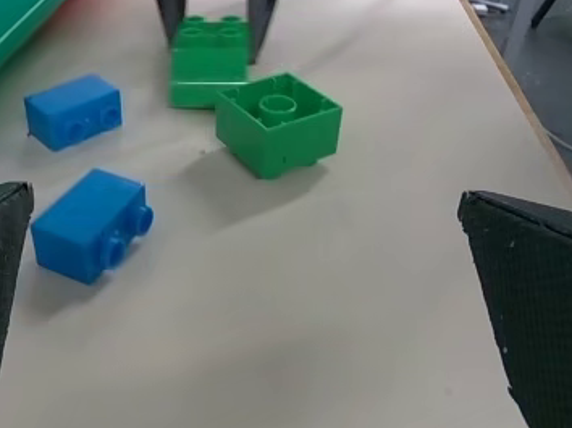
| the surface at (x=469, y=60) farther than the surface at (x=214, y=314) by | 137 millimetres |
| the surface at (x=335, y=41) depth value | 318 millimetres |
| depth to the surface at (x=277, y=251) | 193 millimetres |
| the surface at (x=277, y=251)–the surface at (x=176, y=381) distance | 55 millimetres |
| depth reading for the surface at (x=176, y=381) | 152 millimetres |
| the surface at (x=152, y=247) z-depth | 191 millimetres |
